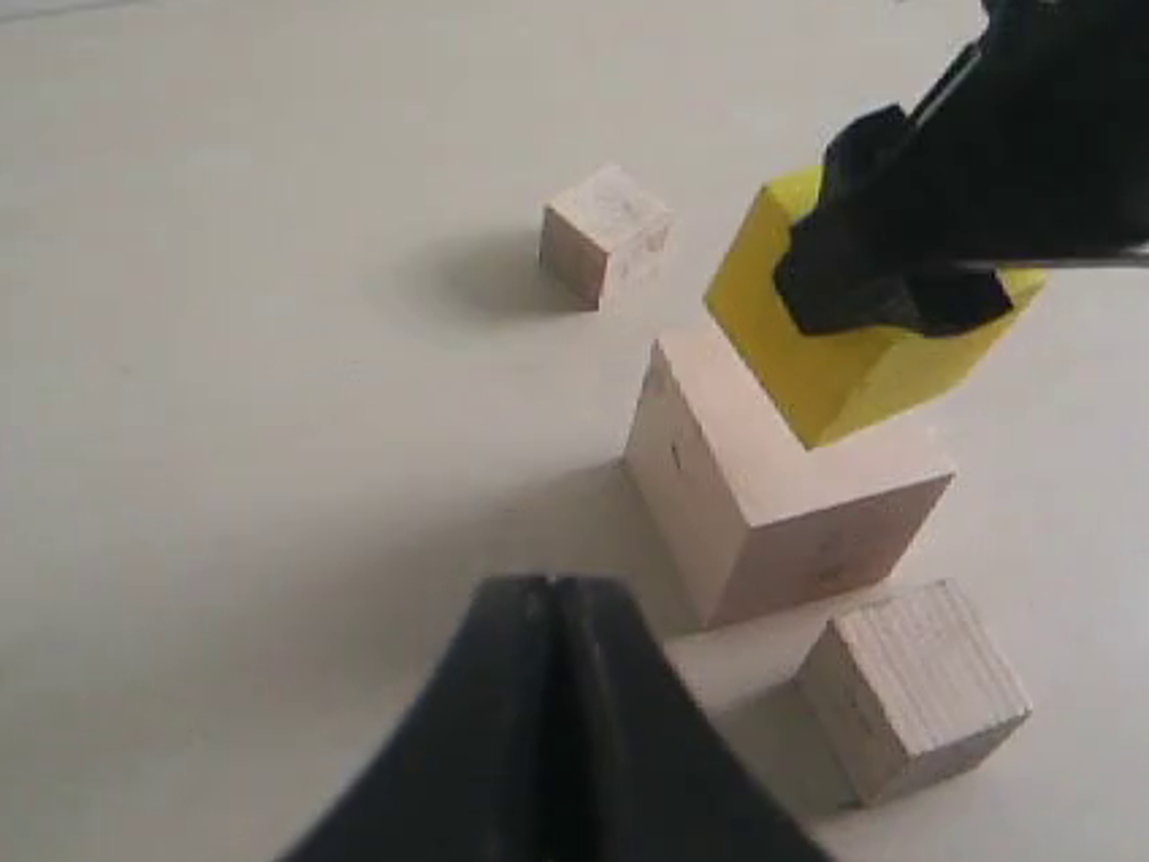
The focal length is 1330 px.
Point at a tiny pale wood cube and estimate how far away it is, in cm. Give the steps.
Pixel: (914, 695)
Endpoints: (869, 606), (957, 774)
Span in the image = sqrt((957 - 869)**2 + (774 - 606)**2) = 190 px
Real span ~ 6.4 cm
Distance = focal length * real span / span in the image = 1330 * 6.4 / 190 = 44.8 cm
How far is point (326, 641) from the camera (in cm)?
47.0
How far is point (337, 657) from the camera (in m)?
0.467
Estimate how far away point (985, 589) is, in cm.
51.0
